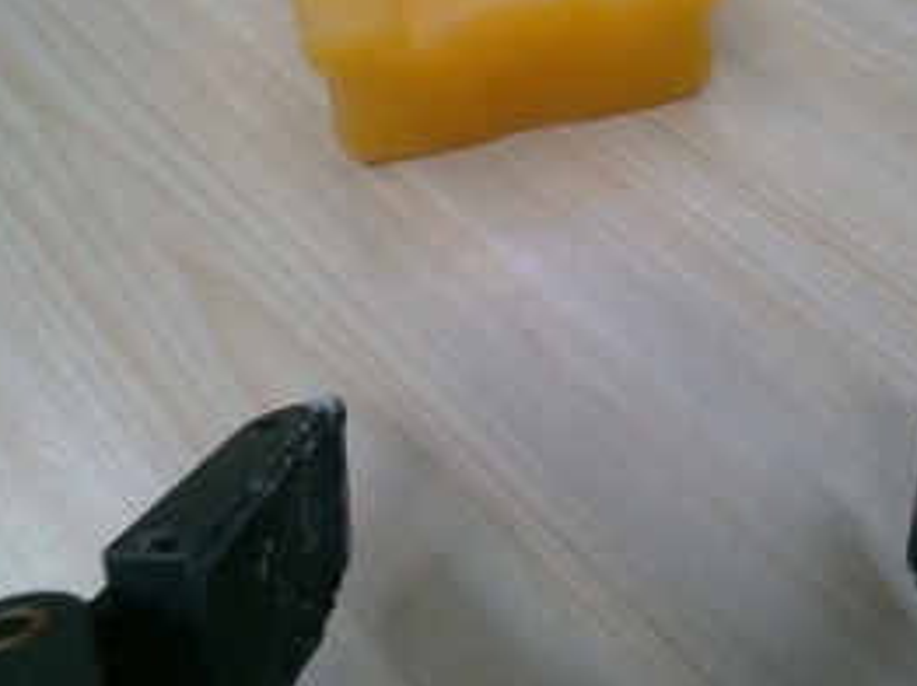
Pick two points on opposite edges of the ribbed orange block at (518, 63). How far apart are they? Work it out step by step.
True span ≈ 7.0 cm
Endpoints: (313, 63), (708, 63)
Span in the image = 708 − 313 = 395 px
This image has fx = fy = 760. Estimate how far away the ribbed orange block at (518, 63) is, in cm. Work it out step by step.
Depth = focal length × true span / span in the image = 760 × 7.0 / 395 = 13.5 cm
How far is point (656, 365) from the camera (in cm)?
12.5
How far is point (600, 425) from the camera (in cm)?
12.1
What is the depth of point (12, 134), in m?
0.15
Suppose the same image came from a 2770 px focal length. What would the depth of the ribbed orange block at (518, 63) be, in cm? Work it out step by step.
Depth = focal length × true span / span in the image = 2770 × 7.0 / 395 = 49.1 cm
